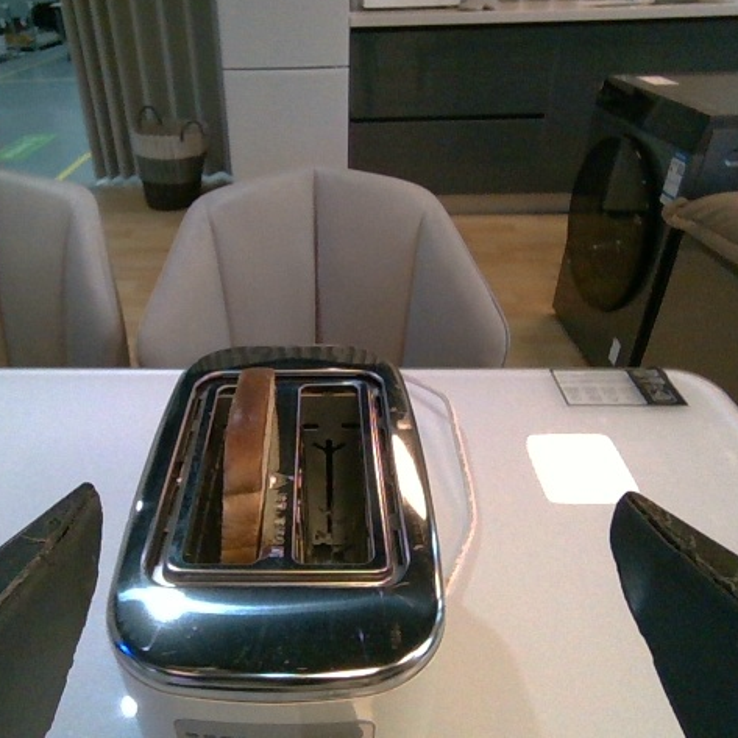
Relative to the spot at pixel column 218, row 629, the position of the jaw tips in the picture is higher.
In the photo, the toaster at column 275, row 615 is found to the left of the gripper.
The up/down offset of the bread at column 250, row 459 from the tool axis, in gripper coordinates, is 0.12 metres down.
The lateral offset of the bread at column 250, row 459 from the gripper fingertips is 0.03 metres to the left.
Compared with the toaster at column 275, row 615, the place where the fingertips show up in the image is higher.
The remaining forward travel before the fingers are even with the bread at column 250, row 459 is 0.16 metres.
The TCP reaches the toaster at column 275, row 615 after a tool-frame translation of 0.02 metres to the left, 0.15 metres down and 0.10 metres forward.
